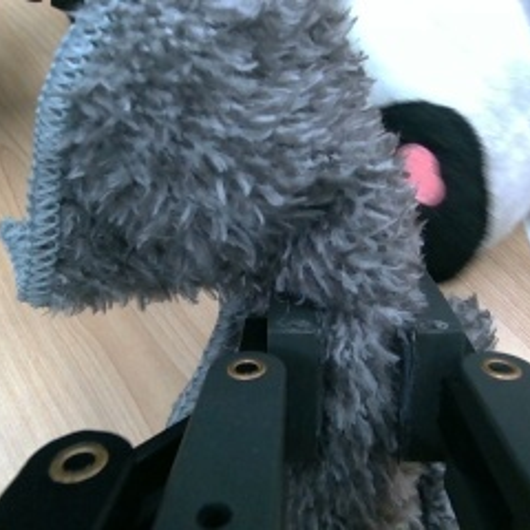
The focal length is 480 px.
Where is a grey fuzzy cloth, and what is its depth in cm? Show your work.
Pixel: (219, 188)
Endpoints: (20, 292), (418, 246)
Size in the image = sqrt((418 - 20)^2 + (292 - 246)^2) = 401 px
True size: about 7.2 cm
Depth = focal length * true size / size in the image = 480 * 7.2 / 401 = 8.6 cm
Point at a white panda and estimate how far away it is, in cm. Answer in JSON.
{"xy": [484, 67], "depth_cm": 14.9}
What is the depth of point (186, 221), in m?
0.084
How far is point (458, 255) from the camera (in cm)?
16.2
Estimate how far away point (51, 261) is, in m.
0.083
